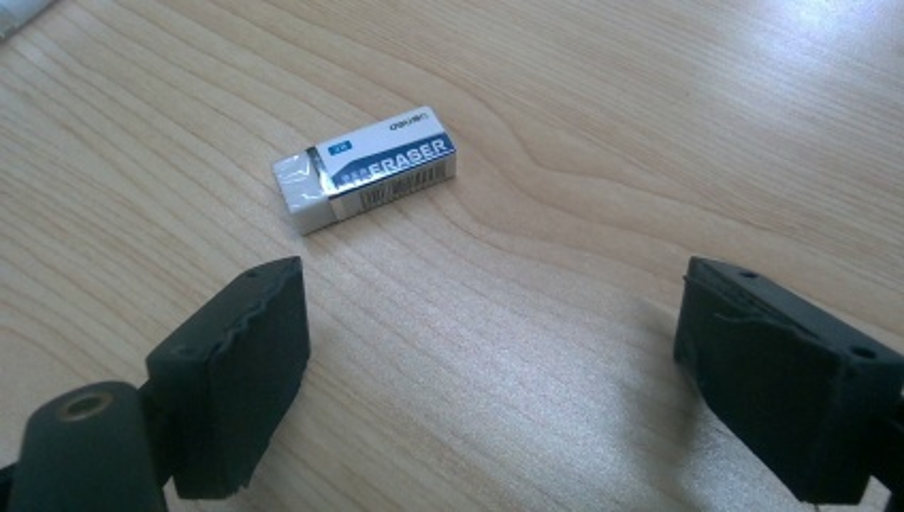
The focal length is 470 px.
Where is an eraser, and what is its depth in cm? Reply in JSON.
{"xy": [363, 169], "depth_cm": 11.5}
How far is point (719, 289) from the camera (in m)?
0.08
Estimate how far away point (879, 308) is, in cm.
10.8
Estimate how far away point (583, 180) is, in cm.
12.5
